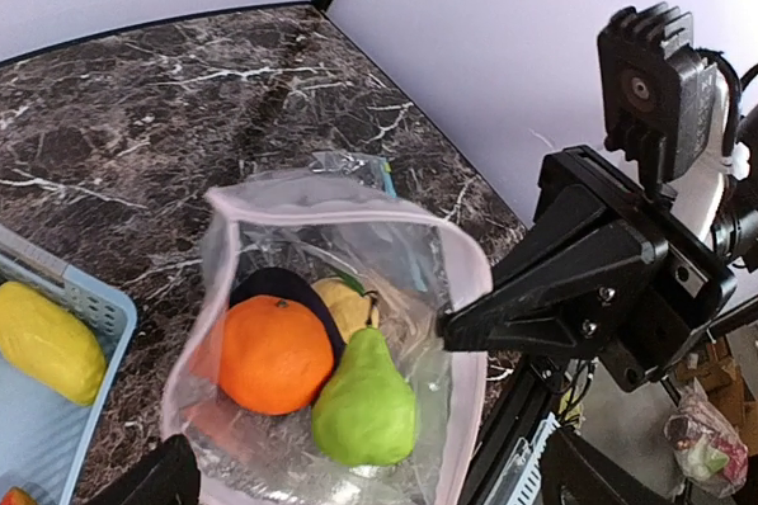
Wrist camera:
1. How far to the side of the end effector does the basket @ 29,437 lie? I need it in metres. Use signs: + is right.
-0.263
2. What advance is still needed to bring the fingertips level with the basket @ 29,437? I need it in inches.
3.7
